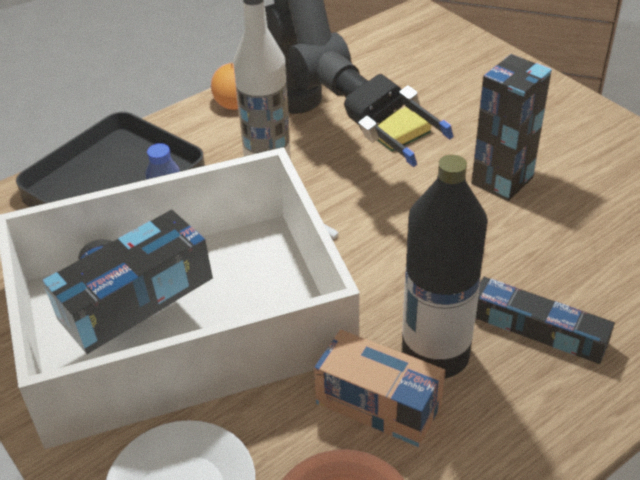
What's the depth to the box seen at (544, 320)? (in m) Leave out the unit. 1.15
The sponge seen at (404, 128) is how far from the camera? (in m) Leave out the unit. 1.48
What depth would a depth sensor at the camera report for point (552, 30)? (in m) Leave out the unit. 2.33
